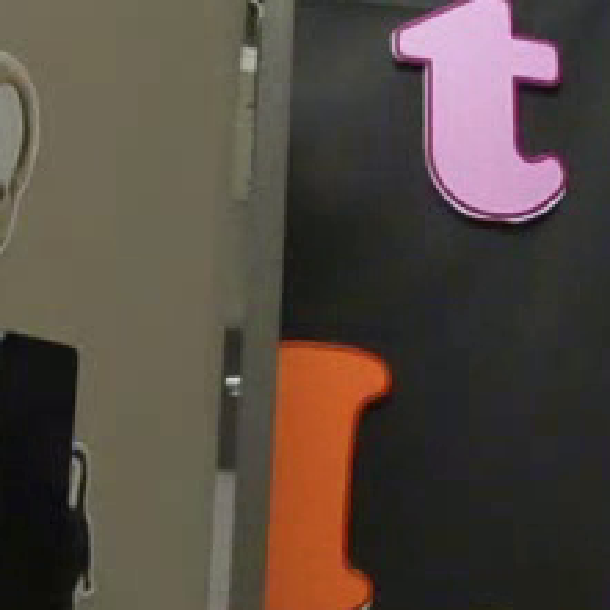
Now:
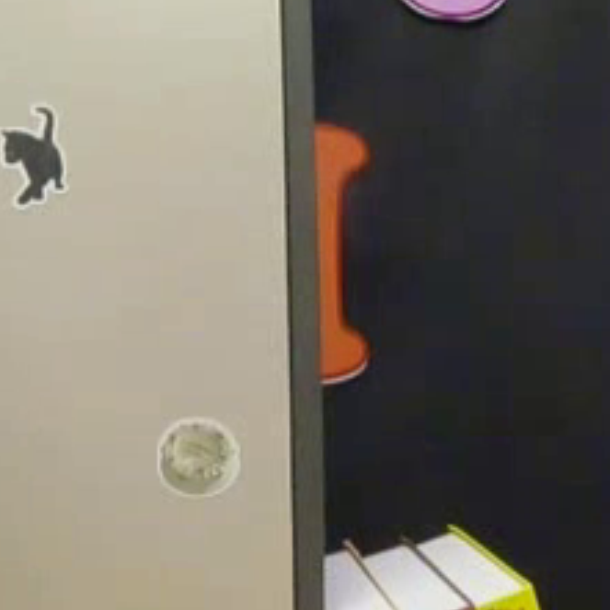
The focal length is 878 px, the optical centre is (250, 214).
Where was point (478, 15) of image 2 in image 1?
[531, 215]
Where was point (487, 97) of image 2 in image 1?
[535, 318]
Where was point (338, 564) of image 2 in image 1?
out of view
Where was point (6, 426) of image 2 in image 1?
out of view
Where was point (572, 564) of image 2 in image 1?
out of view
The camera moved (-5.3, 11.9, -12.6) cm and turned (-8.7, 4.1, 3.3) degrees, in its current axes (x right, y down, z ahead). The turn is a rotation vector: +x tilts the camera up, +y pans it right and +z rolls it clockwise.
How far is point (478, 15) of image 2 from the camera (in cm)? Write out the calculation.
Match in image 1: (531, 215)
Lens distortion: too large to triangulate
Depth ~ 99.9 cm
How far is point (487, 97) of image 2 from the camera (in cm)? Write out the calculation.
Match in image 1: (535, 318)
Lens distortion: too large to triangulate
Depth ~ 98.3 cm
